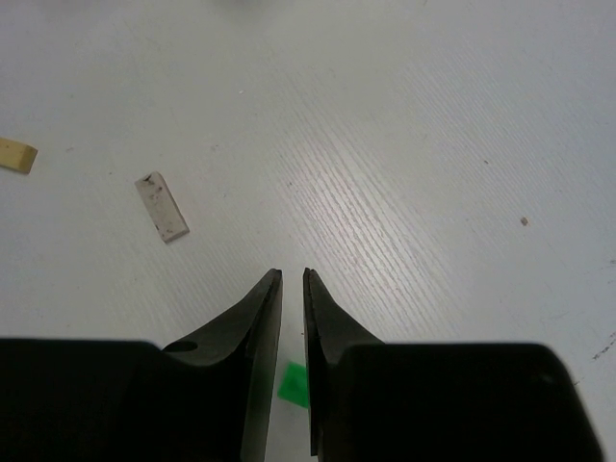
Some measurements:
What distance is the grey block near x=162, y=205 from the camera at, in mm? about 301 mm
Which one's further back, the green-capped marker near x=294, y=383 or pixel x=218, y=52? pixel x=218, y=52
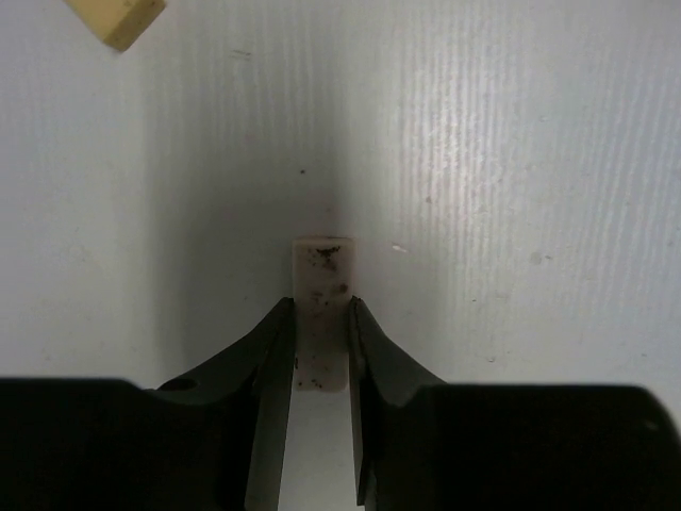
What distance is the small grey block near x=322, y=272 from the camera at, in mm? about 139 mm
